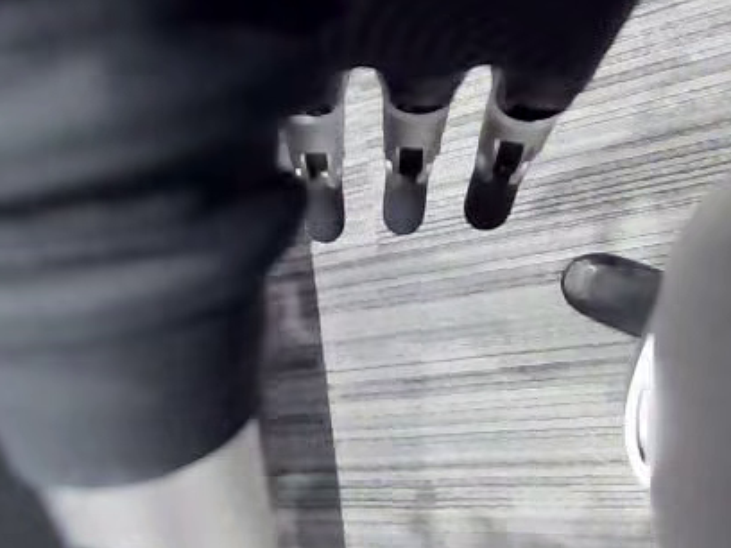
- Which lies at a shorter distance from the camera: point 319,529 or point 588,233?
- point 588,233
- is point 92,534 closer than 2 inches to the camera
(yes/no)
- no
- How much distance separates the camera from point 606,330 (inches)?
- 20.4 inches
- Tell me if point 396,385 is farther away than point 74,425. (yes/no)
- yes
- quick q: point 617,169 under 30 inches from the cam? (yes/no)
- yes
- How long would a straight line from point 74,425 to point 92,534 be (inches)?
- 0.7 inches
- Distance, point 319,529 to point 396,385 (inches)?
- 8.2 inches
